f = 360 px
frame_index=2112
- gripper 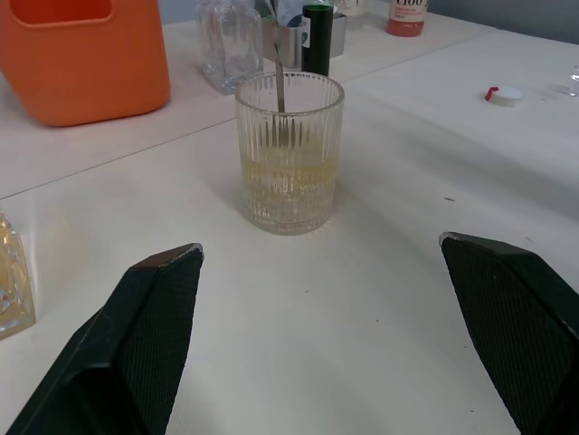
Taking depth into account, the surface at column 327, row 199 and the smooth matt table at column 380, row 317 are 9.2 cm apart.
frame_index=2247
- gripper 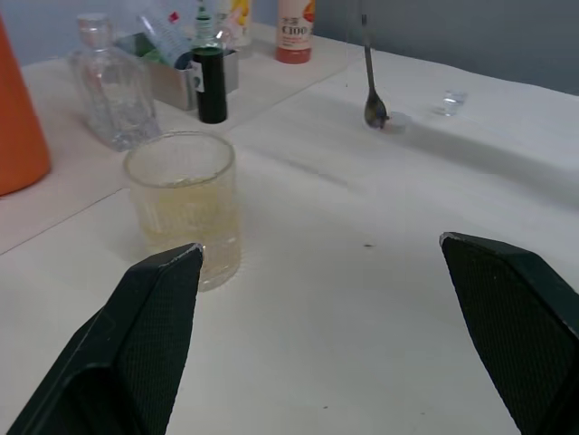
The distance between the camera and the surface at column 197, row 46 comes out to 40.9 cm.
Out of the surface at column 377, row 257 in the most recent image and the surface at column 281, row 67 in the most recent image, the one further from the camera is the surface at column 281, row 67 in the most recent image.
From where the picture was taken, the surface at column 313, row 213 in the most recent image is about 32.9 cm away.
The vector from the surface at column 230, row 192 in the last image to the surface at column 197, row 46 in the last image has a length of 25.5 cm.
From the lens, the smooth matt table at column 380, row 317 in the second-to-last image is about 20.9 cm away.
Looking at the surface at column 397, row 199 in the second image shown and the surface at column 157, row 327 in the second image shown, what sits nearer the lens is the surface at column 157, row 327 in the second image shown.
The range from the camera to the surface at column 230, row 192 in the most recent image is 23.9 cm.
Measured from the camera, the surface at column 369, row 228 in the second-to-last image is 26.7 cm away.
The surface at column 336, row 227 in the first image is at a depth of 26.8 cm.
